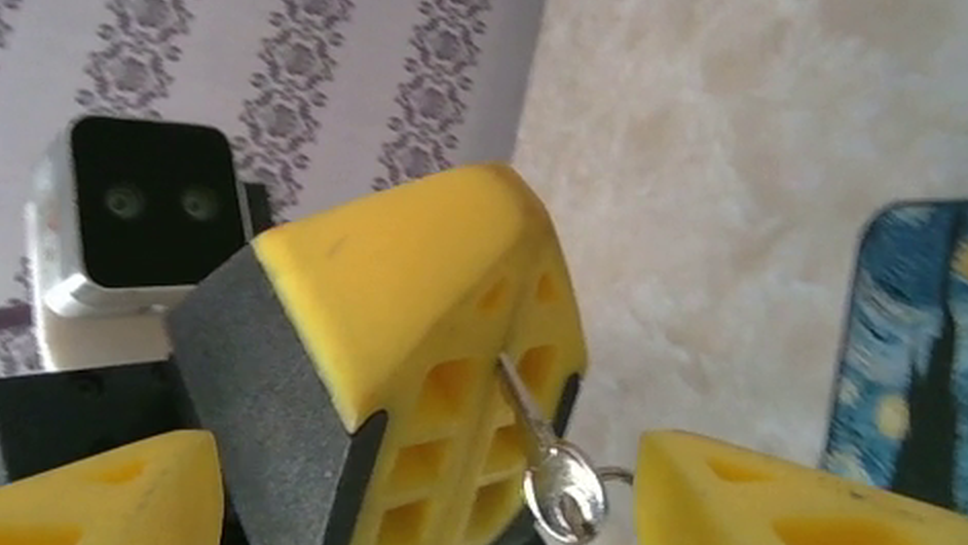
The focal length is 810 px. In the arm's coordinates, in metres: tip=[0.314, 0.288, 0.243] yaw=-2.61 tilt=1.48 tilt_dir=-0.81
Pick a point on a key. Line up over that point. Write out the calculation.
Key: at (574, 492)
Where the gripper would land: right of the picture
Gap right in the picture ≈ -0.011 m
Gap up in the picture ≈ 0.007 m
Picture right, in the arm's axes = (cos(yaw), sin(yaw)) = (cos(-2.61), sin(-2.61)) = (-0.862, -0.507)
Picture up, in the arm's axes = (-sin(yaw), cos(yaw)) = (0.507, -0.862)
Move = gap right · picture right + gap up · picture up = -0.011 · (-0.862, -0.507) + 0.007 · (0.507, -0.862) = (0.013, 0.000) m
Goal = tip + move = (0.314, 0.288) + (0.013, 0.000) = (0.327, 0.288) m
Length of the move = √(0.013² + 0.000²) = 0.013 m
Lined up before moving (within 0.02 m)? 0.013 < 0.02, so yes
